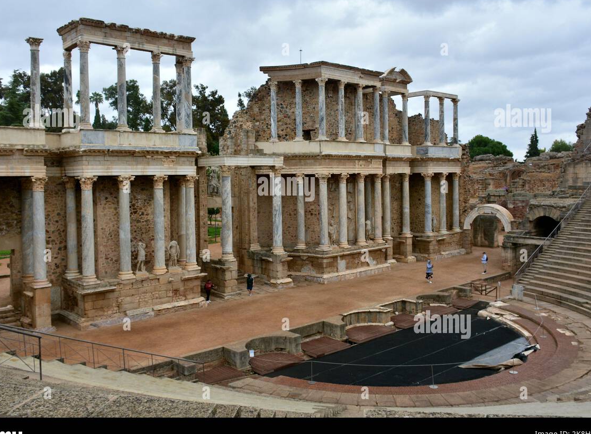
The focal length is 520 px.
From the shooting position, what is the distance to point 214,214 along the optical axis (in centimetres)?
5133

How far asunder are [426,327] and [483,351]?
2773mm

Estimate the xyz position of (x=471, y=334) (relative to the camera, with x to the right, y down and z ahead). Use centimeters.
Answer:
(594, 398, 1776)

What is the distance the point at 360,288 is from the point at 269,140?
9424 mm

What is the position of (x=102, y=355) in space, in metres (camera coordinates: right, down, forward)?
(-5.65, 4.06, 15.23)

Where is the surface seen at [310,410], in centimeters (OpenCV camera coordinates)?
(27, 348, 944)

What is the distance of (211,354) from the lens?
1515 centimetres

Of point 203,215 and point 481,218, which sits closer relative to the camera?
point 203,215

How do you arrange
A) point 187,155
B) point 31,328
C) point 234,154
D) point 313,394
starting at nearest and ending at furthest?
point 313,394, point 31,328, point 187,155, point 234,154

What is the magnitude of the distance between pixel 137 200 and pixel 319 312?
8.49m

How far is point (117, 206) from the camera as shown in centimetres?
2030

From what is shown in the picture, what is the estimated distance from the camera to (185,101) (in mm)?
21176

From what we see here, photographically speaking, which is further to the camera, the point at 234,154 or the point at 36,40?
the point at 234,154

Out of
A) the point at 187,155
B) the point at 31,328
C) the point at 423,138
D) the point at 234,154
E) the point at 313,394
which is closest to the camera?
the point at 313,394

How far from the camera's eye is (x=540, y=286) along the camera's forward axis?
2223 cm

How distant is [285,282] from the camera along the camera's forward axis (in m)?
24.5

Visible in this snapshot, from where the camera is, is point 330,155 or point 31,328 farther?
point 330,155

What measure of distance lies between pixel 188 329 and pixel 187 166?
6689 millimetres

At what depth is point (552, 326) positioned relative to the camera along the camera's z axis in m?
18.1

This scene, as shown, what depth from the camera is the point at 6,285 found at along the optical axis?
2443 centimetres

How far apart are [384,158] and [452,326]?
13717mm

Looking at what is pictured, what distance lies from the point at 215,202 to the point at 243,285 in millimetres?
10667

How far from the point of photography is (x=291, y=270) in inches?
1051
